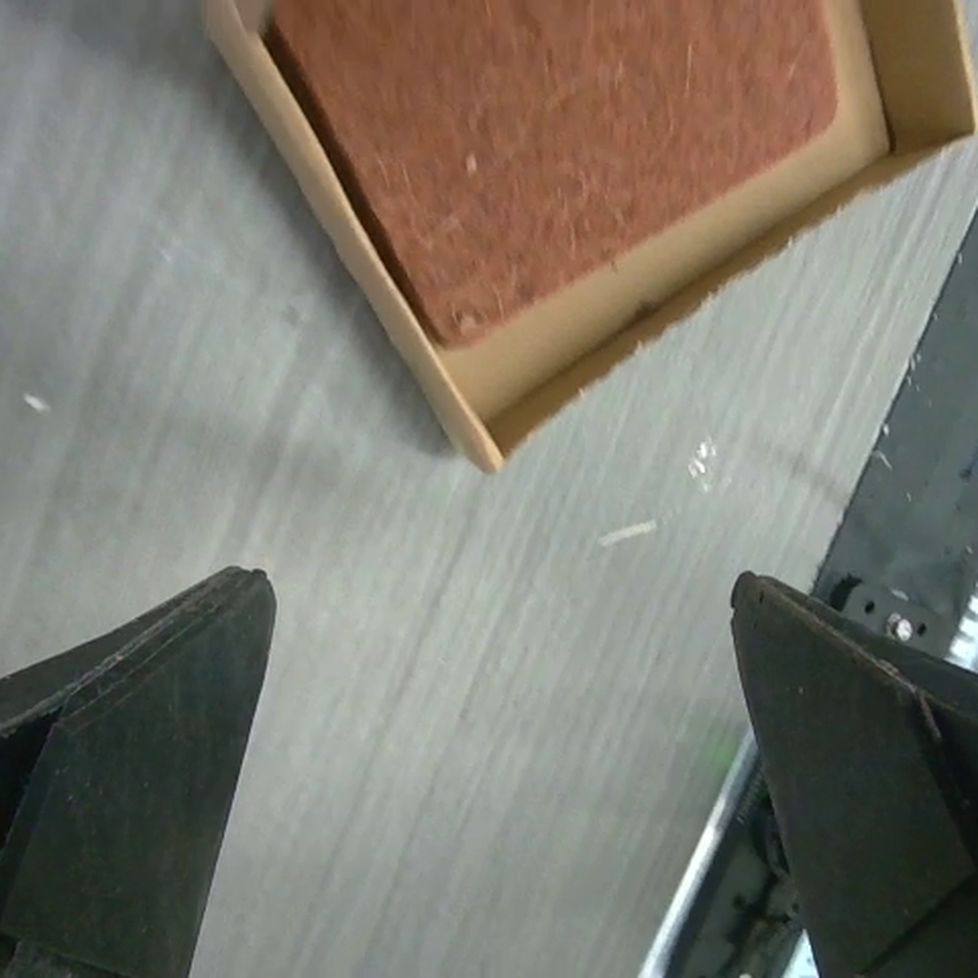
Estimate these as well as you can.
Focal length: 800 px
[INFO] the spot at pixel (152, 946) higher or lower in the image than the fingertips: lower
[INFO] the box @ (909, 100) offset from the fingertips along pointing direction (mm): 207
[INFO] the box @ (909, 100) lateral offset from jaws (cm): 14.5 to the right
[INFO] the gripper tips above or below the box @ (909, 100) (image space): below
